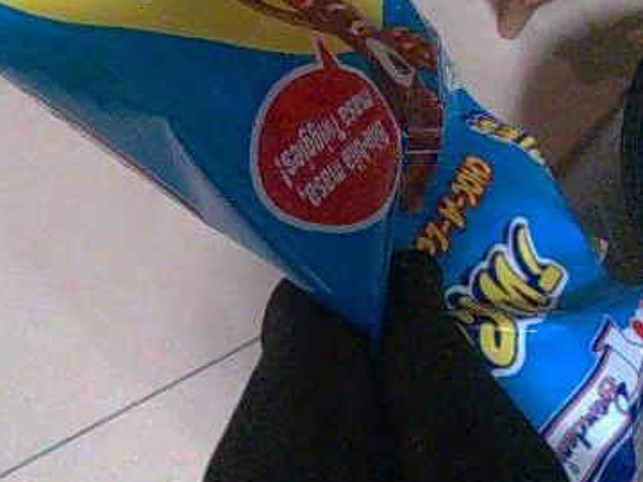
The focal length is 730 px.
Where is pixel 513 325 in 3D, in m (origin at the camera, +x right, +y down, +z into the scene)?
(0.030, 0.013, 0.115)

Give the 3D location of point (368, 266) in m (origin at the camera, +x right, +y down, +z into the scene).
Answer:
(0.005, 0.003, 0.079)

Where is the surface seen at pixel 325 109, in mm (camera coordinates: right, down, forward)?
(0, -14, 79)

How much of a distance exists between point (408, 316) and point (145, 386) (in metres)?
0.602

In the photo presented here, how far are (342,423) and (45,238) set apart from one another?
0.647m

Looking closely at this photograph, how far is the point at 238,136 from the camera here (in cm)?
7.1

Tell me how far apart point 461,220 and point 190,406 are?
0.551m

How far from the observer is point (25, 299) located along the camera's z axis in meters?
0.654

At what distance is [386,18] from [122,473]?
0.590 m

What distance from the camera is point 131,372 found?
0.643 m

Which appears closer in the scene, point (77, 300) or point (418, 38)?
point (418, 38)

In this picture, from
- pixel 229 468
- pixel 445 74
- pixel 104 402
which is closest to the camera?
pixel 229 468

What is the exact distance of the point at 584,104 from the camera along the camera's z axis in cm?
66.8

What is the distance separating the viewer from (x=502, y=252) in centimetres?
12.9

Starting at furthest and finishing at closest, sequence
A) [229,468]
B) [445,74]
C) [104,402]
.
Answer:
[104,402] → [445,74] → [229,468]

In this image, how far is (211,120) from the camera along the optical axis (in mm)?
70

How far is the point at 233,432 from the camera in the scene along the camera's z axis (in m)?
0.067

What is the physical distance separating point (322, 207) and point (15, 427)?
2.109ft

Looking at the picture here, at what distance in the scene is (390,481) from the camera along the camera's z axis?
66mm

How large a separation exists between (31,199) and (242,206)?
0.651m

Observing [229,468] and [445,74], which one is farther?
[445,74]

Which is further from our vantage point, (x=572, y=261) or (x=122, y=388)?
(x=122, y=388)

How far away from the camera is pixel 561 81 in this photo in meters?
0.668
